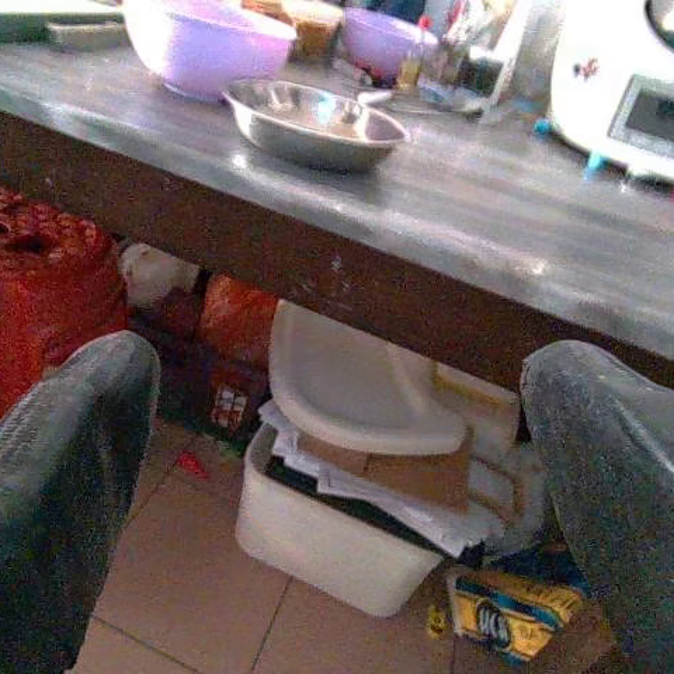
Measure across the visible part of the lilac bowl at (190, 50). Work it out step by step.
Physical size ≈ 12.1 cm
Endpoints: (136, 50), (288, 50)
Size in the image = 288 - 136 = 152 px
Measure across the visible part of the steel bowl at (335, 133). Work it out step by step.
Physical size ≈ 11.7 cm
Endpoints: (230, 105), (393, 149)
Size in the image = √((393 - 230)² + (149 - 105)²) = 169 px
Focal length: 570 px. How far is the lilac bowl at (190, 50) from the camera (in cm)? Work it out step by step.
Depth = focal length × physical size / size in the image = 570 × 12.1 / 152 = 45.4 cm
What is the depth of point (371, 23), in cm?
83.5
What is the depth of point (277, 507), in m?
0.844
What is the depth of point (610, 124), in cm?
62.1
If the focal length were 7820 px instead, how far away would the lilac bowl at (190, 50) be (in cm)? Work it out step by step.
Depth = focal length × physical size / size in the image = 7820 × 12.1 / 152 = 622.5 cm
